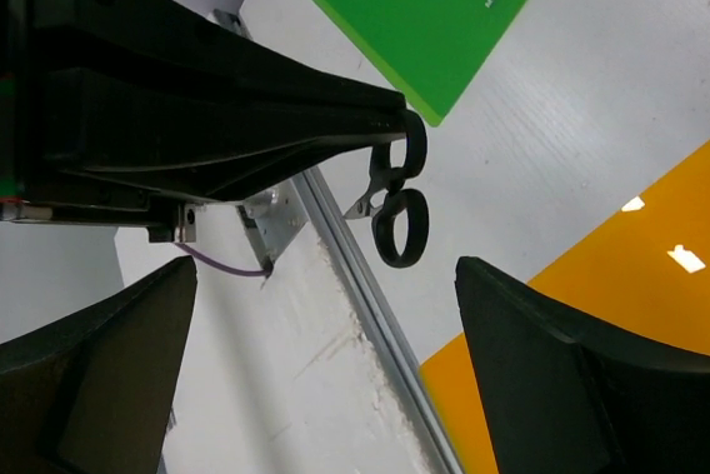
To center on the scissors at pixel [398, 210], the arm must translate right.
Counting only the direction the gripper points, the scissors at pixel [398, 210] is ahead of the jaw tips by 1.4 in.
